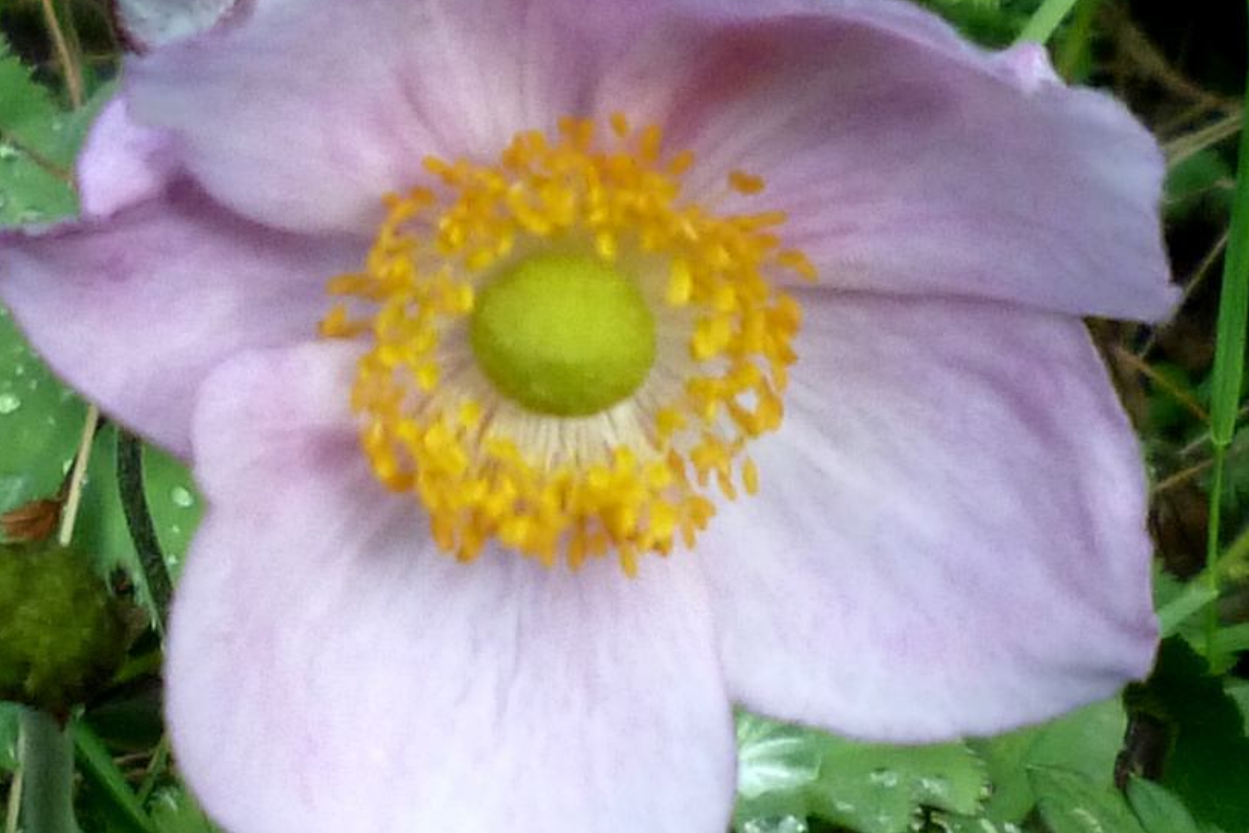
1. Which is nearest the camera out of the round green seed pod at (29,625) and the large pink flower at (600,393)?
the round green seed pod
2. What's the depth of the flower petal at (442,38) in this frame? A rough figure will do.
approximately 18 cm
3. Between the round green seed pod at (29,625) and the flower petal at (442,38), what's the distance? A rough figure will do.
approximately 4 cm
